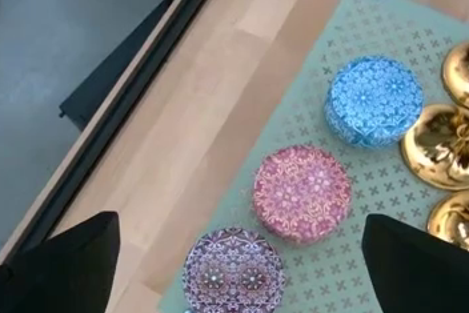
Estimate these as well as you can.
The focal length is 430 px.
Does the pink candle at (x=303, y=189) have a width smaller than 9 cm? Yes or no?
yes
which direction does the blue candle at (x=375, y=99) need to be dragged to reach the purple-grey candle at (x=233, y=275), right or left?
left
Is the blue candle at (x=375, y=99) positioned on the right or on the left of the pink candle at (x=303, y=189), as seen in the image?
right
Which way, up or down in the image, would the blue candle at (x=375, y=99) have to slide to end up at the purple-grey candle at (x=233, y=275)?
down
Is the blue candle at (x=375, y=99) more than 12 cm wide from edge to edge? Yes or no?
no
In this photo, would you say the pink candle at (x=303, y=189) is down or up from the purple-grey candle at (x=233, y=275)?
up
